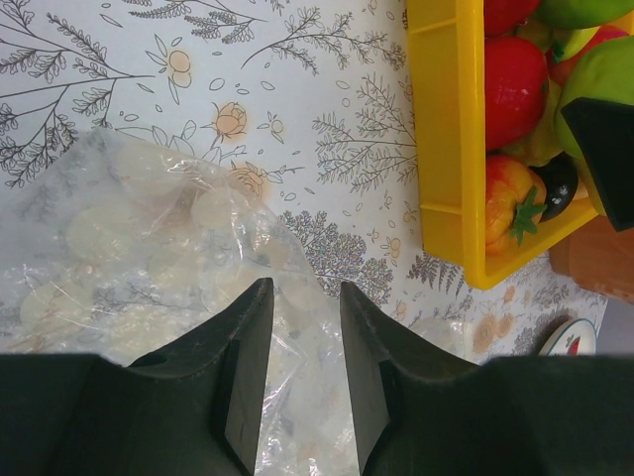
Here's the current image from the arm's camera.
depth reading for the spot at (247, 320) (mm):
99
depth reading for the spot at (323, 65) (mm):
242
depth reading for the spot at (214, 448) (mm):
65
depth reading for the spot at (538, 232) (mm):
335
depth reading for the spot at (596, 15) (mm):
249
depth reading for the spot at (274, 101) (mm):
229
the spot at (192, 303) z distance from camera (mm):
225
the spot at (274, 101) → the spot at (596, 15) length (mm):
217
